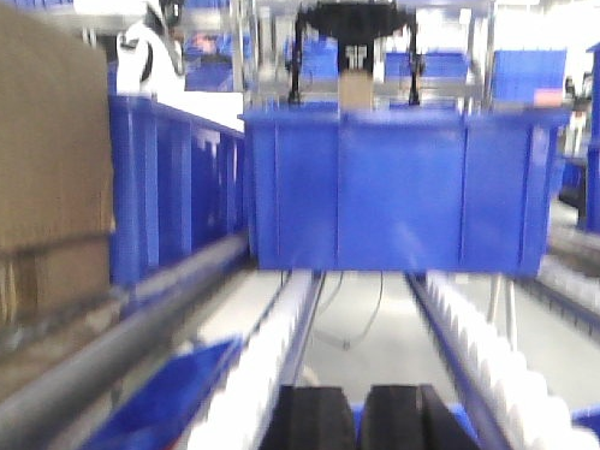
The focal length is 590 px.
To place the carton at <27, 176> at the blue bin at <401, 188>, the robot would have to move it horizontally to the right in the image.
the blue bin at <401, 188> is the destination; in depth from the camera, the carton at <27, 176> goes farther
